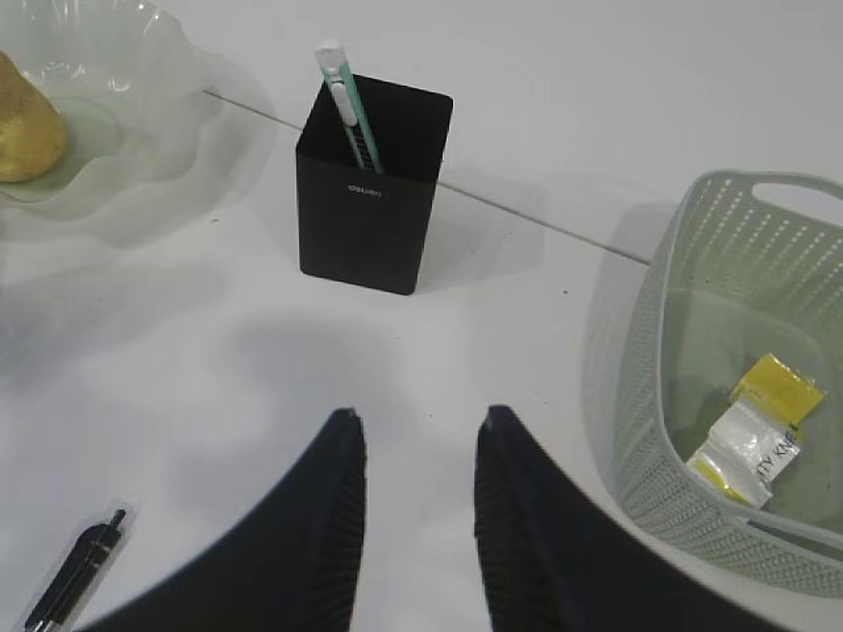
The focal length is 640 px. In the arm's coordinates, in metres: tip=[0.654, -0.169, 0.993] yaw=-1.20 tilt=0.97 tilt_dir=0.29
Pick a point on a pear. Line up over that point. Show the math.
Pear: at (24, 125)
Going straight down, the gripper lands at: (356, 579)
Error right in the picture ≈ -0.211 m
Error up in the picture ≈ 0.253 m
Picture right, in the arm's axes = (cos(yaw), sin(yaw)) = (cos(-1.20), sin(-1.20)) = (0.362, -0.932)
Picture up, in the arm's axes = (-sin(yaw), cos(yaw)) = (0.932, 0.362)
Move = error right × picture right + error up × picture up = -0.211 × (0.362, -0.932) + 0.253 × (0.932, 0.362) = (0.159, 0.288) m
Target = tip + move = (0.654, -0.169) + (0.159, 0.288) = (0.813, 0.119) m
Distance to move = √(0.159² + 0.288²) = 0.329 m
Lined up before moving (within 0.02 m)? 0.329 ≥ 0.02, so no
